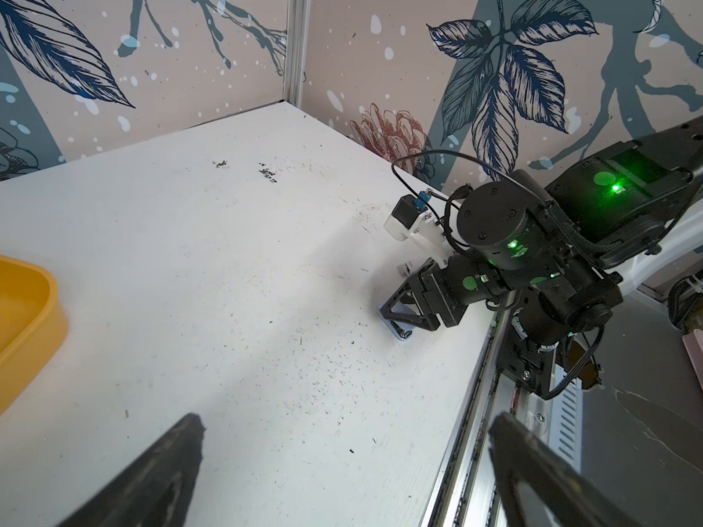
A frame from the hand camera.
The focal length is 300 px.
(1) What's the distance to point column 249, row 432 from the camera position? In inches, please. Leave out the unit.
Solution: 12.1
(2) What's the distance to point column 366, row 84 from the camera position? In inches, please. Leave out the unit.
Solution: 28.9
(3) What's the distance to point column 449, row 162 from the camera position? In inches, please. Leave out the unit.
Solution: 28.6
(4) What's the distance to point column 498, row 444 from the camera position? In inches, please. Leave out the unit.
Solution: 3.6
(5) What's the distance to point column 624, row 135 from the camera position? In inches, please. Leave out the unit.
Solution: 20.9
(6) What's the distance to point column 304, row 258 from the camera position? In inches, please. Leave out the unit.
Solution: 18.8
